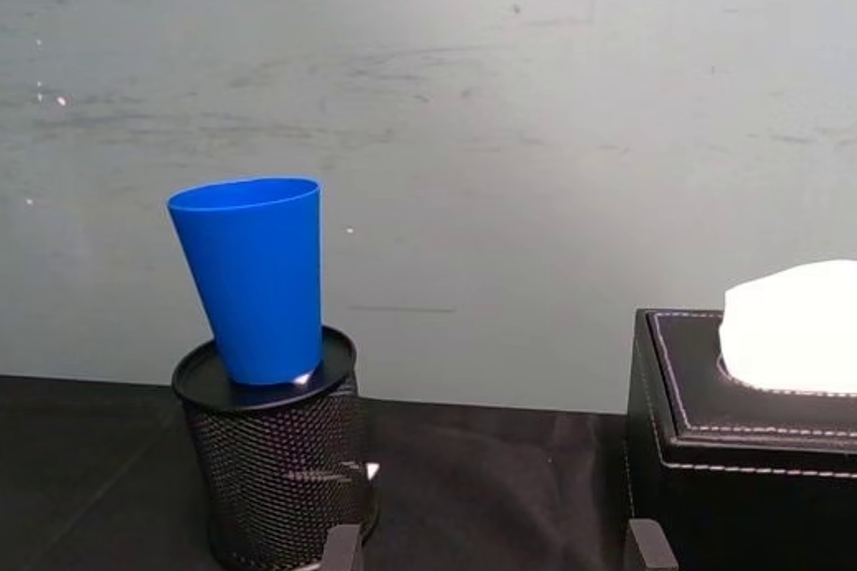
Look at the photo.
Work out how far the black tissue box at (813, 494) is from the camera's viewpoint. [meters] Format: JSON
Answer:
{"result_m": 0.239}
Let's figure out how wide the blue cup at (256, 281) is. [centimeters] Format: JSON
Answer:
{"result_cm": 5.1}
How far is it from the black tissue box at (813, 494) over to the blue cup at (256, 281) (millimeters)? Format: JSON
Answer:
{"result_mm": 228}
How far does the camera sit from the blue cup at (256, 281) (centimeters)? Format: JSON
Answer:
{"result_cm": 26.1}
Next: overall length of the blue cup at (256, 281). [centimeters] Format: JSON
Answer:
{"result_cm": 9.5}
